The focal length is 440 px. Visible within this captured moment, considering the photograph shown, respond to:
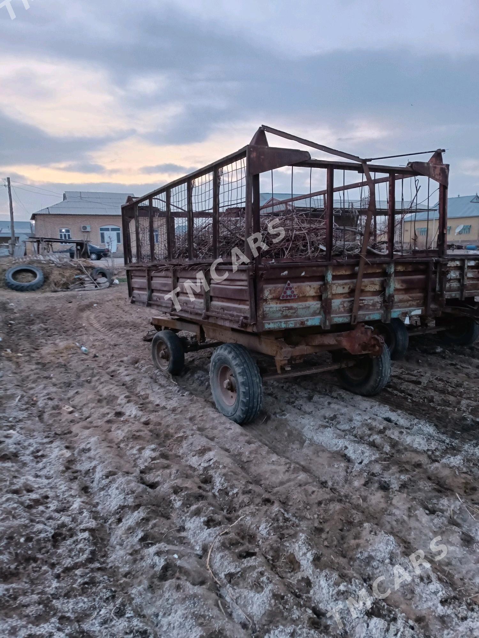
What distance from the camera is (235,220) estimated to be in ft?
16.5

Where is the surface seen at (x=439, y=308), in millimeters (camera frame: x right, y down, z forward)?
(2355, -126, 5242)

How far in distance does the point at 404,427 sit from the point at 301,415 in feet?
3.50

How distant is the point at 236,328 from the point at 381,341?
4.76ft

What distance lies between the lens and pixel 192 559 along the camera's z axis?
2.66 m

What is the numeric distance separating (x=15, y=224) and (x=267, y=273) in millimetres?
78387

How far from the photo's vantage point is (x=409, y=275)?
4.95 m

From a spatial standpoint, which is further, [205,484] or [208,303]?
[208,303]

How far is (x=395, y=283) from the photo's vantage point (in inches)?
190

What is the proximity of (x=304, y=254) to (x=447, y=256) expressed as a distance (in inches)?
93.0

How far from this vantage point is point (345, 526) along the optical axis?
2.98 m

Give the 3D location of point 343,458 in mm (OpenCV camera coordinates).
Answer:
(922, 1237, 3945)

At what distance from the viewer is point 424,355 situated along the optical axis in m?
7.03

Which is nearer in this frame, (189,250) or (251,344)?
(251,344)

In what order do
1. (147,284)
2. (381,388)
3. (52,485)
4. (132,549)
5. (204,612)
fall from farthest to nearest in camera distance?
(147,284)
(381,388)
(52,485)
(132,549)
(204,612)

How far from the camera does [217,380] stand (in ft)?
16.5

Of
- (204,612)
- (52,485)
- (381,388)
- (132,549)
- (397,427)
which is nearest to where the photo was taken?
(204,612)

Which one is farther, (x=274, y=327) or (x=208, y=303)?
(x=208, y=303)

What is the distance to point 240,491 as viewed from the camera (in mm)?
3350

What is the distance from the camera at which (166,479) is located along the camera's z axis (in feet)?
11.5

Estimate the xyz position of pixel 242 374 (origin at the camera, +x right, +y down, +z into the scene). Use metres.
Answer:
(0.03, 0.56, 4.50)

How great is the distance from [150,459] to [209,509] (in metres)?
0.94

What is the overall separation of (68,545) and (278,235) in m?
3.37
